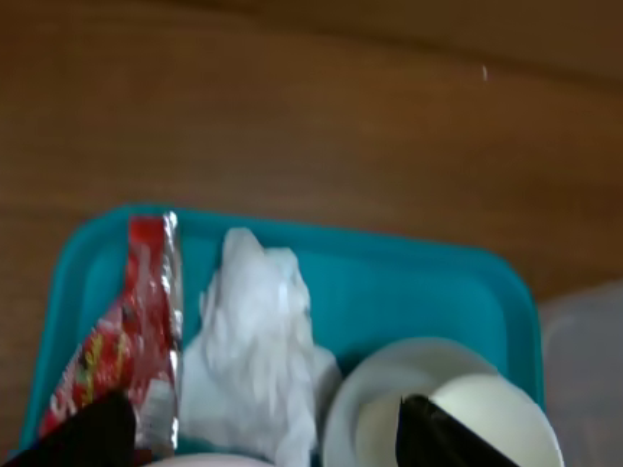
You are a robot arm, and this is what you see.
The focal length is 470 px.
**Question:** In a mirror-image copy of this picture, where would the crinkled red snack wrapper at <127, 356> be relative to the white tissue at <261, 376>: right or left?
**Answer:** right

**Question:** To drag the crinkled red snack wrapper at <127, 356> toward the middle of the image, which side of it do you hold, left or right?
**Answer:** right

